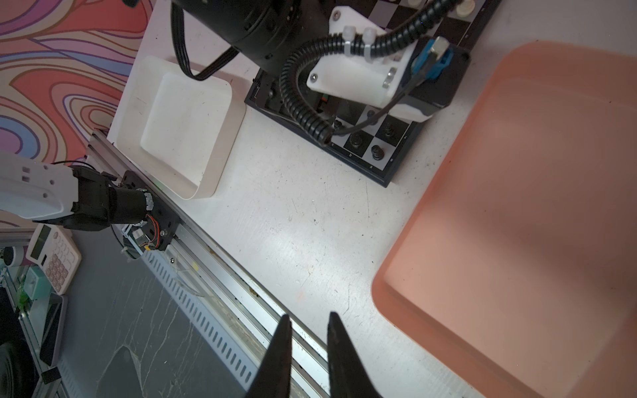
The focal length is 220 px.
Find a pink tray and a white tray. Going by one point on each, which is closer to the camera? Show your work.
Pink tray: at (505, 281), depth ~ 21.5 cm
White tray: at (182, 118), depth ~ 43.5 cm
Depths: 21.5 < 43.5
Answer: pink tray
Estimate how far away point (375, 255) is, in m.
0.269
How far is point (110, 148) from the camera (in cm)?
54.2
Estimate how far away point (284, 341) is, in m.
0.076
